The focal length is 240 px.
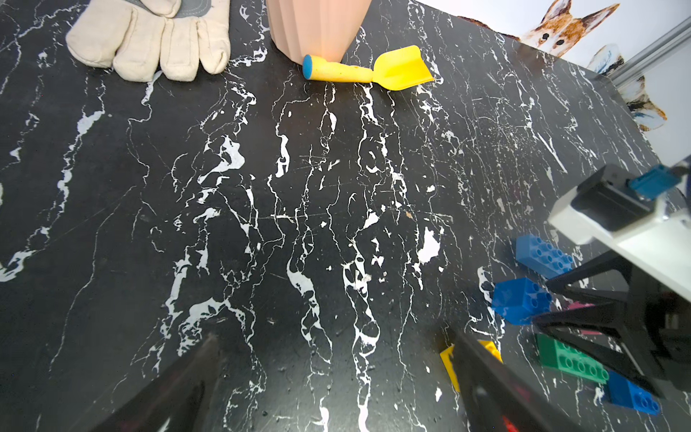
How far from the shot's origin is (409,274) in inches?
10.03

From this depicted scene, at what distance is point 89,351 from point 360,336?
0.648 ft

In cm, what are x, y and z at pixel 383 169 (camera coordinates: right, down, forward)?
(5.6, -4.8, 29.8)

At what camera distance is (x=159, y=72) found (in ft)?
0.853

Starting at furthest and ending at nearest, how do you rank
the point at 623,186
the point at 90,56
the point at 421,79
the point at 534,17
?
the point at 534,17
the point at 421,79
the point at 90,56
the point at 623,186

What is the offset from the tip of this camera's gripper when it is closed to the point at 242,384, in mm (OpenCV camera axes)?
(-72, 72, 86)

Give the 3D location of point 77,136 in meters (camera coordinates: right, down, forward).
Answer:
(-0.230, -0.061, 0.213)

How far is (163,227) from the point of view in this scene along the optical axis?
0.673 ft

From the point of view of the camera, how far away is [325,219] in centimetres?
25.1

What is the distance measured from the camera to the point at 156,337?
0.177 meters

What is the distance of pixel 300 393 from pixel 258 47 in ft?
1.193

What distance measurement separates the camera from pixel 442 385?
0.223 m

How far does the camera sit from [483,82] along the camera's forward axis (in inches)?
17.45

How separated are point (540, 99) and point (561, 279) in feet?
1.323

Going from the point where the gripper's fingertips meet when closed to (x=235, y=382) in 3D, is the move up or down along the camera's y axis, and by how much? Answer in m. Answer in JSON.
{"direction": "down", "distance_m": 0.070}

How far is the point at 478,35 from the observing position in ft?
1.669

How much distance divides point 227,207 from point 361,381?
186 millimetres

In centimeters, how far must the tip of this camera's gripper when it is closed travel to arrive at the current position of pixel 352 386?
13.8

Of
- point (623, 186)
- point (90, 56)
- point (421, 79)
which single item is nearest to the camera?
point (623, 186)

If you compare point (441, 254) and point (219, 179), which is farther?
point (441, 254)

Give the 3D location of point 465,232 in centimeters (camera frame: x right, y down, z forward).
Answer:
(15.7, 2.5, 29.9)

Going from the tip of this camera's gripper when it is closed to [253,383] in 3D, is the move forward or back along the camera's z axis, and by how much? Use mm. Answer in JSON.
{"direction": "forward", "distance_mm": 88}

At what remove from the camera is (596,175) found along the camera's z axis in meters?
0.177

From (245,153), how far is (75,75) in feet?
0.564

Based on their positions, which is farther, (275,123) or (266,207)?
(275,123)

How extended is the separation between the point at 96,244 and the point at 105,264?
0.057 ft

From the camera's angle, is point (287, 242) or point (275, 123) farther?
point (275, 123)
